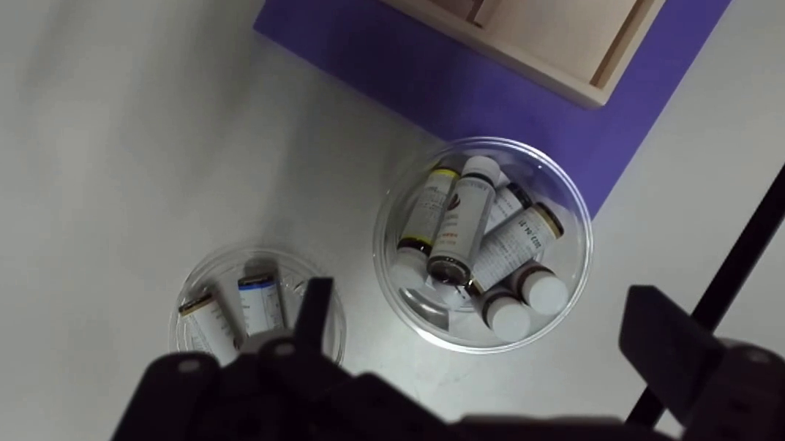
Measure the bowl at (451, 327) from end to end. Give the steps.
Physical size ≈ 13.3 cm
Edges: (375, 227), (590, 263)
Apparent size = √((590 - 375)² + (263 - 227)²) = 218 px
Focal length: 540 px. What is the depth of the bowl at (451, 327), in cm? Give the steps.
Distance = focal length · physical size / apparent size = 540 · 13.3 / 218 = 32.9 cm
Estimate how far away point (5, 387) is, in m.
0.387
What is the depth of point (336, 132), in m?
0.361
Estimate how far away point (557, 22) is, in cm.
34.4
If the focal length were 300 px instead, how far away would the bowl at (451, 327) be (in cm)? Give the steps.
Distance = focal length · physical size / apparent size = 300 · 13.3 / 218 = 18.3 cm
